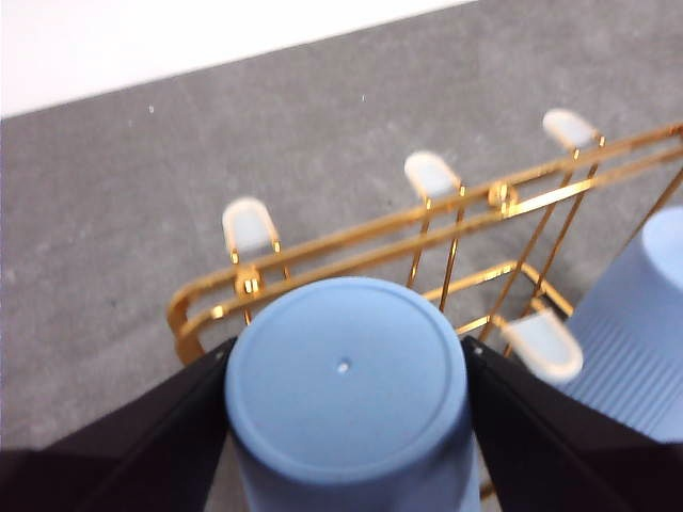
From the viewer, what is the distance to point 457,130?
0.485 metres

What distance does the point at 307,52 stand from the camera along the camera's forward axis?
0.580 meters

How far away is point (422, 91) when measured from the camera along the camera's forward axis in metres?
0.530

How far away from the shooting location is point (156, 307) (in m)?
0.348

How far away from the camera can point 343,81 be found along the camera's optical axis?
0.542 metres

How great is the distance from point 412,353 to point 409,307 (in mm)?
13

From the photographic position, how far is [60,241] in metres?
0.388

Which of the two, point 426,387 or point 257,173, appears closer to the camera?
point 426,387

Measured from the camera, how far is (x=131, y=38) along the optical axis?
1.638ft

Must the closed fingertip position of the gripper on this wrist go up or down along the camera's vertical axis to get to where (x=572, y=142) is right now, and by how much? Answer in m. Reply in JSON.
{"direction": "up", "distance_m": 0.081}

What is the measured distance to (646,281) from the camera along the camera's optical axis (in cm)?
18.4

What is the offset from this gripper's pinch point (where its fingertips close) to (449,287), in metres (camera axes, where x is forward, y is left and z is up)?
(0.228, -0.075, 0.004)

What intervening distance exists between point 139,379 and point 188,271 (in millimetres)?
89

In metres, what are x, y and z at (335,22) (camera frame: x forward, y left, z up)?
(0.596, 0.017, 0.287)

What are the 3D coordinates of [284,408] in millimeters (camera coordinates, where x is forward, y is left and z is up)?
(100, 13, -31)

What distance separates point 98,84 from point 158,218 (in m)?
0.215

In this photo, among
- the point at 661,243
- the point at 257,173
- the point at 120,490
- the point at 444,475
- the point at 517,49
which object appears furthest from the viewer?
the point at 517,49

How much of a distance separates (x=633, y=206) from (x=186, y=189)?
0.387m

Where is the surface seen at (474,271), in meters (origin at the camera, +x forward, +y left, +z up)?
(0.373, -0.096, -0.011)

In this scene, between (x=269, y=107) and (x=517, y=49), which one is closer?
(x=269, y=107)

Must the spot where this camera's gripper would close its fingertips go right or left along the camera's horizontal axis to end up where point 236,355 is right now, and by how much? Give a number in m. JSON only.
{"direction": "left", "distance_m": 0.026}

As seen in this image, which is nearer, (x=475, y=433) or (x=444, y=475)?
(x=444, y=475)

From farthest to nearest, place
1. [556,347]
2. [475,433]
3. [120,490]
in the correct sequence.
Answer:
1. [556,347]
2. [475,433]
3. [120,490]

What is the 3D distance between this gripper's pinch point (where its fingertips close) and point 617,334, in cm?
13.1

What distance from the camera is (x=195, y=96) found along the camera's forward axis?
520 mm

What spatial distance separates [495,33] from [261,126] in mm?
337

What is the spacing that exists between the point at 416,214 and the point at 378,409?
87 millimetres
